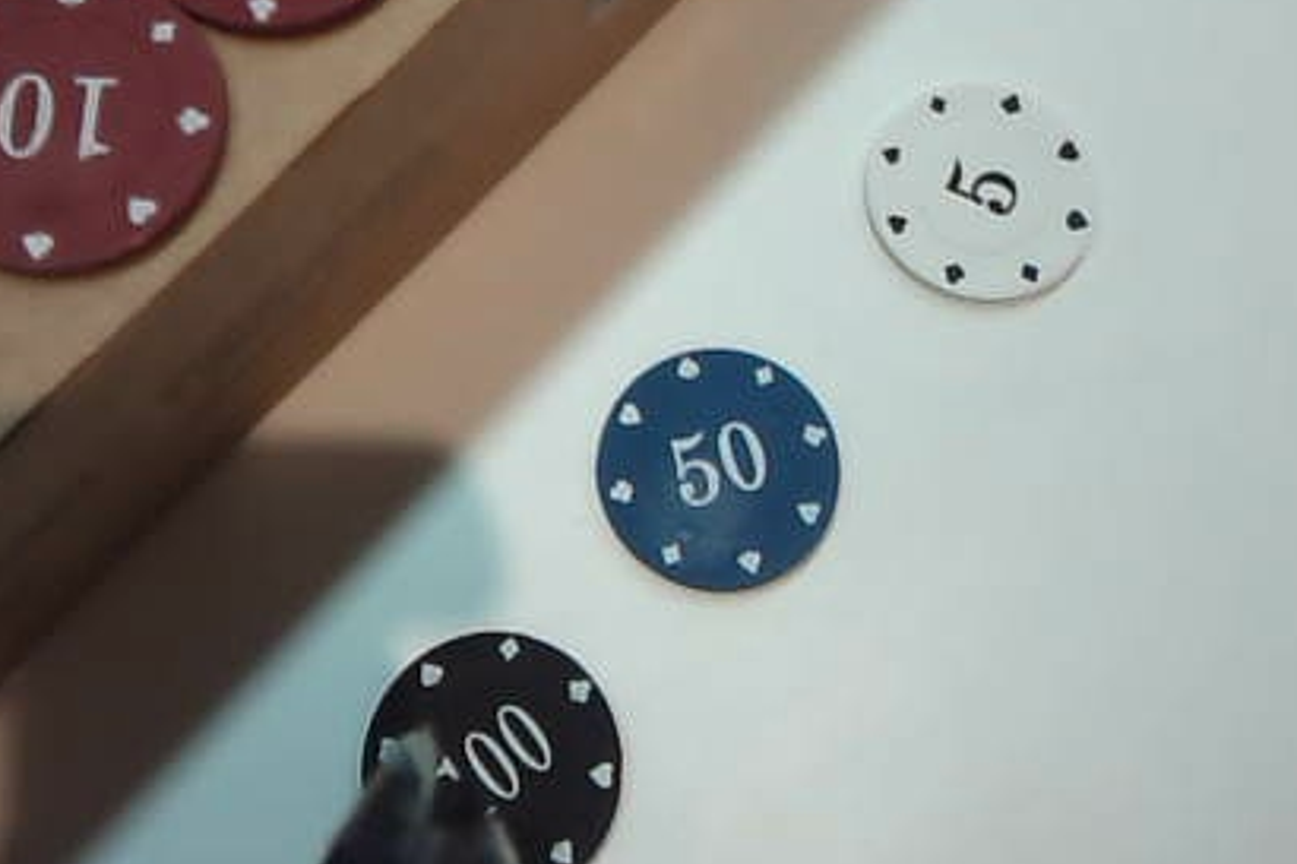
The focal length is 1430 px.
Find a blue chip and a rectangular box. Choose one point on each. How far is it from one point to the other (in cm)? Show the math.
Blue chip: at (722, 469), depth ~ 22.7 cm
Rectangular box: at (254, 305), depth ~ 19.3 cm
Gap in the image plane ~ 7.2 cm
Depth gap = 22.7 - 19.3 = 3.4 cm
Total distance = sqrt(gap in the image plane**2 + depth gap**2) = sqrt(7.2**2 + 3.4**2) = 8.0 cm
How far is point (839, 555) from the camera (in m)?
0.225
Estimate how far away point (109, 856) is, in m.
0.212
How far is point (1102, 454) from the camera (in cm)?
23.0
